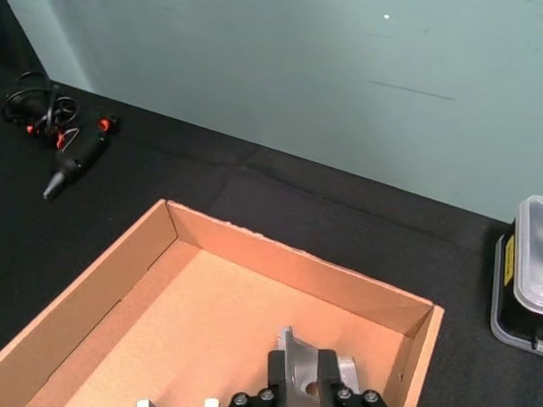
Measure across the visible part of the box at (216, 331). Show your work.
Physical span ≈ 23.0 cm
Edge pixels: (19, 333), (437, 330)
Span in pixels = √((437 − 19)² + (333 − 330)²) = 418 px
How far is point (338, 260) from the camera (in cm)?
28.9
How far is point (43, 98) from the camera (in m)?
0.383
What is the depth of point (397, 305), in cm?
23.1
